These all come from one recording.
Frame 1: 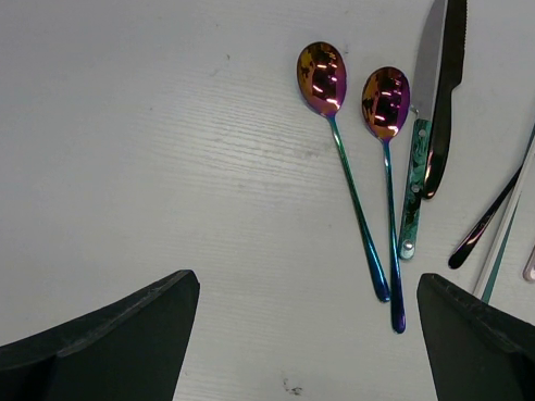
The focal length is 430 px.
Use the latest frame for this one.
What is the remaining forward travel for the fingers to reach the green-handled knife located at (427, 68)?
Roughly 9.6 in
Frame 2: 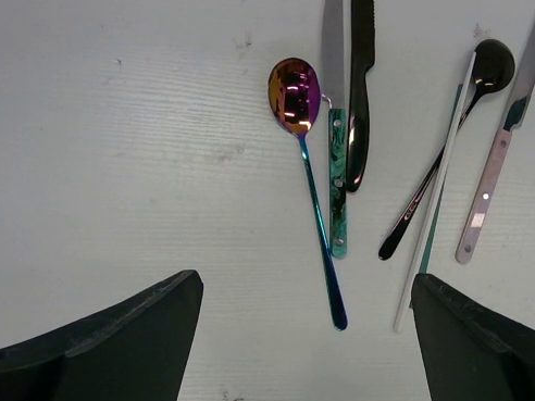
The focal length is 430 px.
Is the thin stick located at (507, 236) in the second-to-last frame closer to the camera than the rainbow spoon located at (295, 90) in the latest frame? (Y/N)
N
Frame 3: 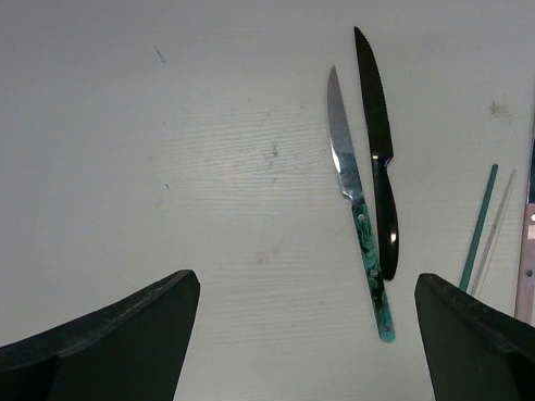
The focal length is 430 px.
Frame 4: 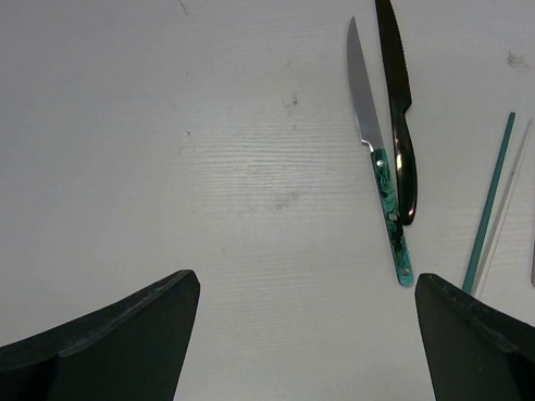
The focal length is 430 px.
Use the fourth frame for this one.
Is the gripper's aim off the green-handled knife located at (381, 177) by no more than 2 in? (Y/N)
N
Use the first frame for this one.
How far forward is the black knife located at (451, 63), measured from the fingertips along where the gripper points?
Roughly 9.8 in
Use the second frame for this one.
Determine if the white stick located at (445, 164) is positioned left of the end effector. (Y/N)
N
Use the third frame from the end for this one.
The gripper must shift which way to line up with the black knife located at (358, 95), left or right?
Right
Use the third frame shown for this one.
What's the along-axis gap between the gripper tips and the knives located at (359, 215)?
Roughly 5.9 in
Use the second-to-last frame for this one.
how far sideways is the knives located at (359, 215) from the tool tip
1.4 in right
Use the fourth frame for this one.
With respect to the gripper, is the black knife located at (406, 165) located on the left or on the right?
Right
